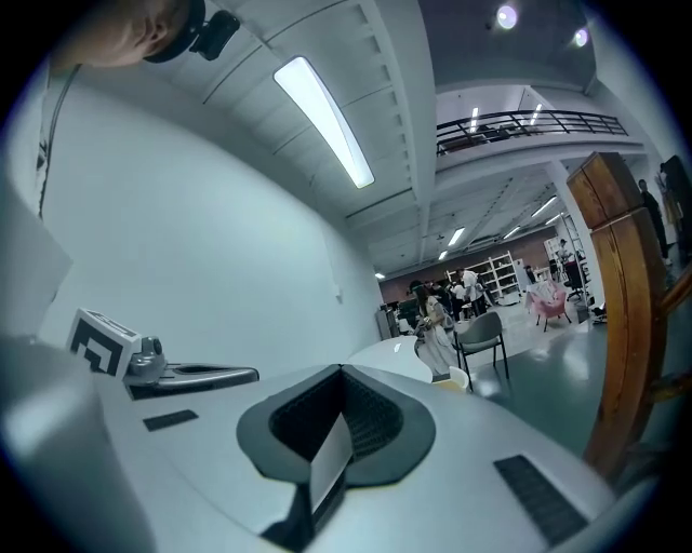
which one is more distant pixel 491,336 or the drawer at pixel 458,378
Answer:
I think pixel 491,336.
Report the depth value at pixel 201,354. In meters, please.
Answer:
That's 0.428 m.
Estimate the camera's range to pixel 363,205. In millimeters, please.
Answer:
The depth is 2313 mm.
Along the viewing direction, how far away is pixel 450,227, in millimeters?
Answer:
Somewhere near 3710 mm.
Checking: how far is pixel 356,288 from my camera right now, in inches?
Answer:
Around 77.0 in.
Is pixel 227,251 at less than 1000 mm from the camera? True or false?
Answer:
true
